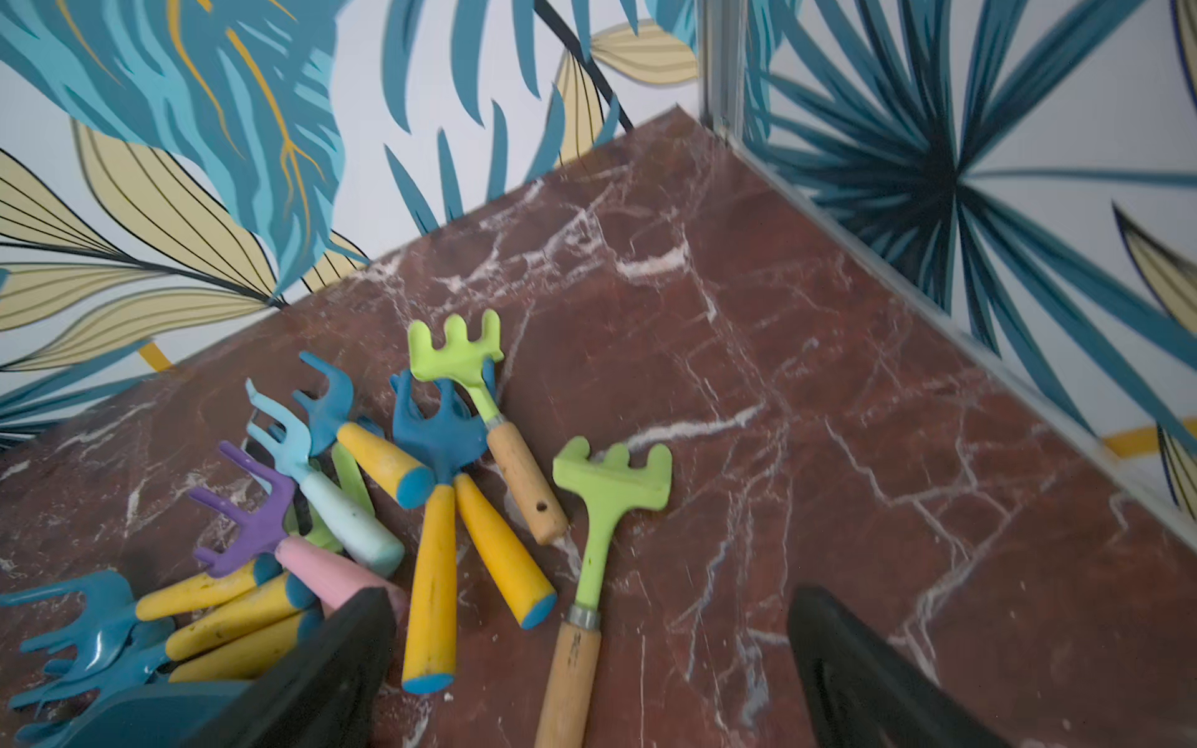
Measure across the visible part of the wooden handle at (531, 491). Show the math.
Physical size ≈ 8.2 cm
Endpoints: (497, 425), (556, 539)
Size in the image = √((556 − 497)² + (539 − 425)²) = 128 px
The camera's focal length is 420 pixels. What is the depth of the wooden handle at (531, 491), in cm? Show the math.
Distance = focal length × physical size ÷ size in the image = 420 × 8.2 ÷ 128 = 26.9 cm
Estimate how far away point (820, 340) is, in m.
0.30
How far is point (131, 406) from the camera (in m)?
0.46
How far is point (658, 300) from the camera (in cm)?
35.2
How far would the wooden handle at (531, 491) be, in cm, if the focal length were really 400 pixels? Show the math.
Distance = focal length × physical size ÷ size in the image = 400 × 8.2 ÷ 128 = 25.6 cm
